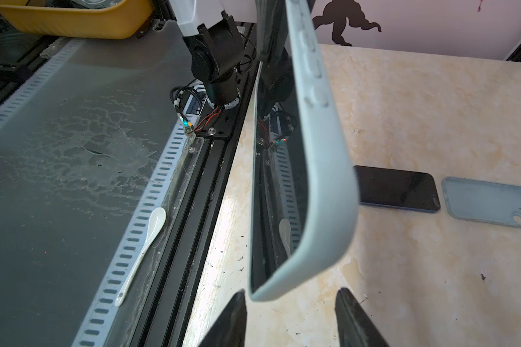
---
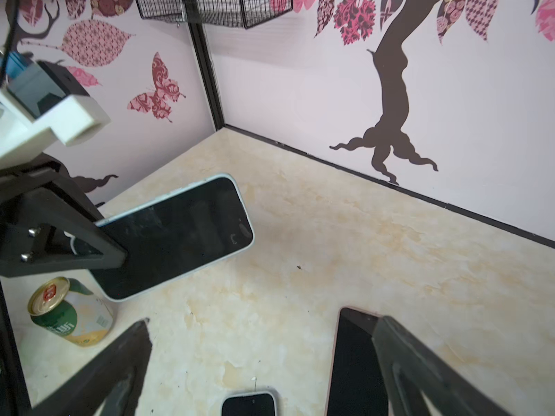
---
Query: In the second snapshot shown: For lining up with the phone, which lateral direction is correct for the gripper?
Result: Left
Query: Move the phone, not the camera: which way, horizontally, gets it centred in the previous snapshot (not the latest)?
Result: Left
